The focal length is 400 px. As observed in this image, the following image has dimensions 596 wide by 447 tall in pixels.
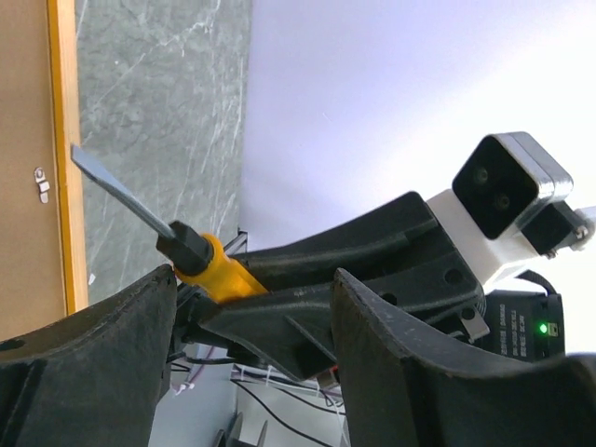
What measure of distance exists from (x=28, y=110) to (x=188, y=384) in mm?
451

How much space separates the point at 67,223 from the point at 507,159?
0.269 m

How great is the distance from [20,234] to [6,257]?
0.016 metres

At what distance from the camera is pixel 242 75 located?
657mm

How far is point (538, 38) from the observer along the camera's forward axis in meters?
0.657

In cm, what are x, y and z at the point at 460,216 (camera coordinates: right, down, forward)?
(8.7, -0.4, 22.4)

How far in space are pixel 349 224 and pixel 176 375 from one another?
42.8 cm

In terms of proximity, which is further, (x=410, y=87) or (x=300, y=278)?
(x=410, y=87)

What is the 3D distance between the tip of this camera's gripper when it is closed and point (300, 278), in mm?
43

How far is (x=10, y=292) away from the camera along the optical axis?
23.2 centimetres

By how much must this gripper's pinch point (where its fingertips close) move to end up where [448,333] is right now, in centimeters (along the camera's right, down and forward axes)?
(8.9, 3.5, 5.0)

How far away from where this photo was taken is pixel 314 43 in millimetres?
709

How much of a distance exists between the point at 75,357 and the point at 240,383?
2.811 ft

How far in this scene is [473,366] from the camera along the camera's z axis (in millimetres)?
62

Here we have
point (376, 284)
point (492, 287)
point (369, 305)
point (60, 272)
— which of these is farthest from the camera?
point (60, 272)

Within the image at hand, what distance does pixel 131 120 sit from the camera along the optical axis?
1.165ft

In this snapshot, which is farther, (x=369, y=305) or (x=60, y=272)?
(x=60, y=272)

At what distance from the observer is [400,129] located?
2.355 feet

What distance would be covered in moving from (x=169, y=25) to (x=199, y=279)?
1.166ft

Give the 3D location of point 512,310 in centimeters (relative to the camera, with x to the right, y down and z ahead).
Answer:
(12.8, 5.2, 24.8)

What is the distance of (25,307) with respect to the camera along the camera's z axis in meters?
0.246

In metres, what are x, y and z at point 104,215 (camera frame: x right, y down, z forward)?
(-0.166, -0.007, 0.333)

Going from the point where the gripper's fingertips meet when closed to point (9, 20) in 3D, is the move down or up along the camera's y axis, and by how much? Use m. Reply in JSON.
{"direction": "up", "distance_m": 0.130}

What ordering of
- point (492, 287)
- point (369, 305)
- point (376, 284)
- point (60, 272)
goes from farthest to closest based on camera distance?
point (60, 272)
point (492, 287)
point (376, 284)
point (369, 305)

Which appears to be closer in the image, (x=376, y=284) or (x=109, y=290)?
(x=376, y=284)

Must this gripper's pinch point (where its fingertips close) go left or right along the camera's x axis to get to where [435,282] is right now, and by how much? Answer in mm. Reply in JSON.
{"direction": "right", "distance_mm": 79}

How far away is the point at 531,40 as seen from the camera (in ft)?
2.161
